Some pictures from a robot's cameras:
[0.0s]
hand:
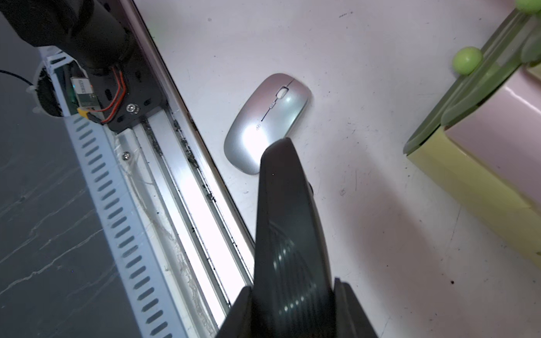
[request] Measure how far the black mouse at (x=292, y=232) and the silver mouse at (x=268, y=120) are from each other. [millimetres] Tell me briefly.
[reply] roughly 186 millimeters
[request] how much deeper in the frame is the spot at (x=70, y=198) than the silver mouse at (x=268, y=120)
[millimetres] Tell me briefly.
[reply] Around 50 millimeters, I think.
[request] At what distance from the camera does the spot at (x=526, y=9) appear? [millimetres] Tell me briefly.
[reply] Maybe 146 millimeters.
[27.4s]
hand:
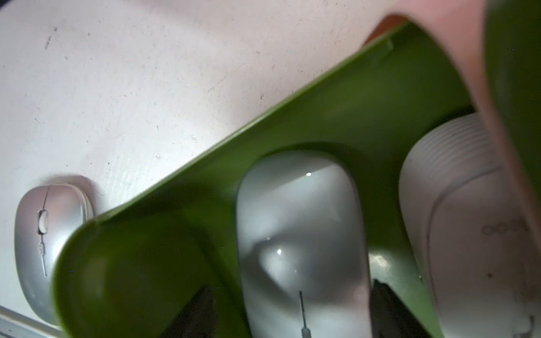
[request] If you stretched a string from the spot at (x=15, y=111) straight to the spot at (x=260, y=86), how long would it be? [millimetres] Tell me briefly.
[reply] About 190 millimeters.
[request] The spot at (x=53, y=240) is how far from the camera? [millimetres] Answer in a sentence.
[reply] The depth is 212 millimeters.
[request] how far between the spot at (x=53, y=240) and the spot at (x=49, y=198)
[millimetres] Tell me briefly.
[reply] About 28 millimeters, straight-line.
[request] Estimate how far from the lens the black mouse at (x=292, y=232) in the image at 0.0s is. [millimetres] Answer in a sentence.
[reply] That's 94 millimeters.
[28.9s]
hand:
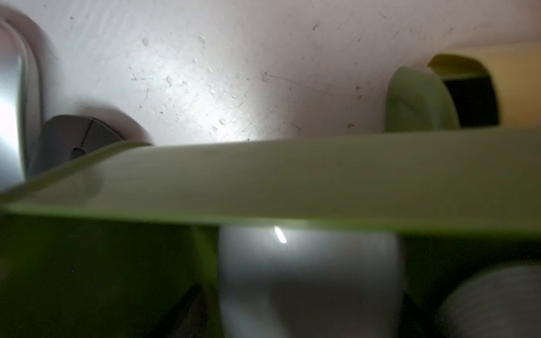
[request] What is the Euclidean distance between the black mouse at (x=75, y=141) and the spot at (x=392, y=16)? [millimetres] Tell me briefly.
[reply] Estimated: 181 millimeters.
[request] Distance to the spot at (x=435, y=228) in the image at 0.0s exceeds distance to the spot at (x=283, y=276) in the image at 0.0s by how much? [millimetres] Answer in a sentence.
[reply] The spot at (x=435, y=228) in the image at 0.0s is 156 millimeters farther back.
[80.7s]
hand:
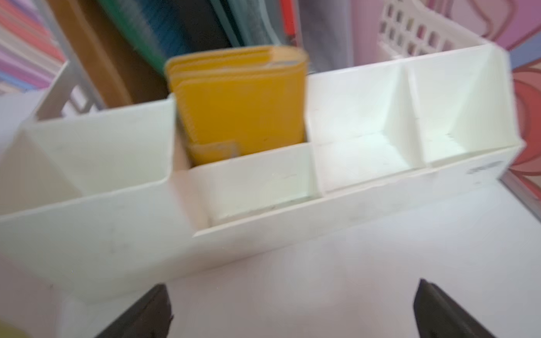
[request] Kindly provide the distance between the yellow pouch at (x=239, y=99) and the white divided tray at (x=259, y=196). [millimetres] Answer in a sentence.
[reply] The distance is about 74 millimeters.
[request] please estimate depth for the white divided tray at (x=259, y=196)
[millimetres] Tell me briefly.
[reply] 191 millimeters from the camera.
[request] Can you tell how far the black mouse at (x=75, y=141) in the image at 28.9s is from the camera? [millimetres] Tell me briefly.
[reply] Estimated at 157 millimeters.
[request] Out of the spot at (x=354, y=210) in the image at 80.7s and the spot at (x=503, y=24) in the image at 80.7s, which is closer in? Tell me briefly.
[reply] Going with the spot at (x=354, y=210) in the image at 80.7s.
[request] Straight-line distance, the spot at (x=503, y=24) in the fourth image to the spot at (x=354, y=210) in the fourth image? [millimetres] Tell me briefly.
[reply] Estimated: 263 millimeters.
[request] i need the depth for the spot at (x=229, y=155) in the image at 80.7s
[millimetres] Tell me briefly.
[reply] 165 millimeters from the camera.
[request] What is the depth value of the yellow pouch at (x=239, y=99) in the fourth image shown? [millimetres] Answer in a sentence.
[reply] It's about 142 millimeters away.
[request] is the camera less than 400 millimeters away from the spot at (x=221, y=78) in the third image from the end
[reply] Yes.
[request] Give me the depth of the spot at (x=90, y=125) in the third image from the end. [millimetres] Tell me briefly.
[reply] Looks like 213 millimeters.
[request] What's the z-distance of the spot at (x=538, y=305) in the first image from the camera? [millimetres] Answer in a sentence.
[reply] It's roughly 216 millimeters from the lens.
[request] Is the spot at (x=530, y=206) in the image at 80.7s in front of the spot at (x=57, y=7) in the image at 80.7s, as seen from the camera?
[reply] No.
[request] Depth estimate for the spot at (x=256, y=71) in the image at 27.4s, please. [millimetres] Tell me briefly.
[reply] Maybe 190 millimeters.
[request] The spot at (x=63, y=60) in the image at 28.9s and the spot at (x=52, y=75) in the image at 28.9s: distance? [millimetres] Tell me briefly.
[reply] Somewhere around 13 millimeters.
